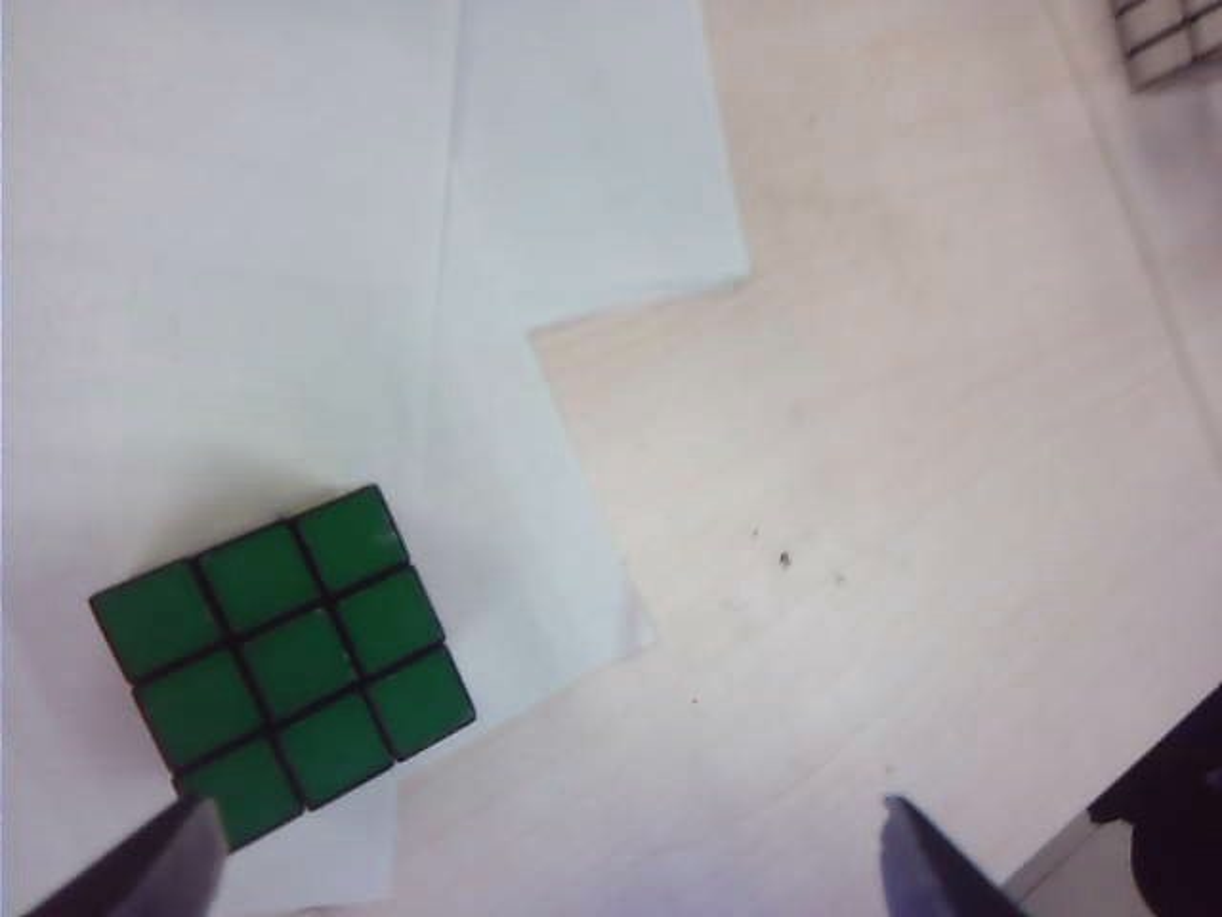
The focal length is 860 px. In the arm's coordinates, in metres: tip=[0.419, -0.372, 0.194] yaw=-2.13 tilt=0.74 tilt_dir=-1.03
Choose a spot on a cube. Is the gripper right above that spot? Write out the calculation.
Cube: pixel (281, 654)
Going straight down, the gripper lands at: (404, 697)
Error right in the image ≈ -0.025 m
Error up in the image ≈ 0.009 m
Image right, in the arm's axes = (cos(yaw), sin(yaw)) = (cos(-2.13), sin(-2.13)) = (-0.531, -0.848)
Image up, in the arm's axes = (-sin(yaw), cos(yaw)) = (0.848, -0.531)
Move = error right · image right + error up · image up = -0.025 · (-0.531, -0.848) + 0.009 · (0.848, -0.531) = (0.021, 0.016) m
Target = tip + move = (0.419, -0.372) + (0.021, 0.016) = (0.440, -0.356) m
Length of the move = √(0.021² + 0.016²) = 0.026 m
Lined up (within 0.02 m)? 0.026 ≥ 0.02, so no
